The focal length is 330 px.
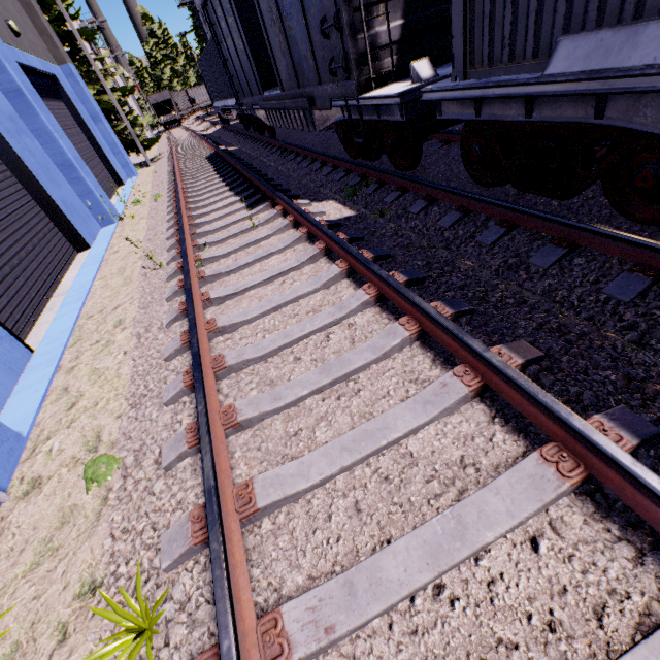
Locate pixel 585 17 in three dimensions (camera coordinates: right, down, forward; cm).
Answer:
(206, -253, 266)

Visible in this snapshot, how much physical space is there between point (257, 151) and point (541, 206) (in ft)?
41.7

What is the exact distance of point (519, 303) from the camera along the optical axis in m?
3.19

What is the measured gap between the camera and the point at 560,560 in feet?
5.44

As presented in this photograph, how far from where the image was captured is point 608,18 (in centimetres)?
256

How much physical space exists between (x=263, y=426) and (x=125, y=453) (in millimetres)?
1401

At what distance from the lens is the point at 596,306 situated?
288 cm

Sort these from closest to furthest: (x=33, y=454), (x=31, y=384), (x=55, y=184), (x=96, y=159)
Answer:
(x=33, y=454), (x=31, y=384), (x=55, y=184), (x=96, y=159)

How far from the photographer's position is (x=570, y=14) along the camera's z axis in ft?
9.07

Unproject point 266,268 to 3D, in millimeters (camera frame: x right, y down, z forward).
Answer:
(-967, -935, 5031)

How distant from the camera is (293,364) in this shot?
3270 millimetres

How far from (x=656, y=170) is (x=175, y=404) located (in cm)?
466

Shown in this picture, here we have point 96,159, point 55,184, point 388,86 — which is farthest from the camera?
point 96,159

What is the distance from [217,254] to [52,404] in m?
3.16

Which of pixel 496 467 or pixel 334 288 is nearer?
pixel 496 467

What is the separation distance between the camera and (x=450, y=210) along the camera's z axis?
4.85 meters

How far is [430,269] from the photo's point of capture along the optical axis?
3.96 metres

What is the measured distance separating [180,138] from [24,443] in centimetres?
3263

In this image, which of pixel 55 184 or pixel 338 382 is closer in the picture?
pixel 338 382

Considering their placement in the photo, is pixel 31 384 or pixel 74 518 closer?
pixel 74 518

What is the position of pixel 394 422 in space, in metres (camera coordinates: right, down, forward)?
(0.47, 0.67, 2.40)

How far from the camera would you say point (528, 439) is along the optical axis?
2.12 m

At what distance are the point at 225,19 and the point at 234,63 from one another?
5.15ft
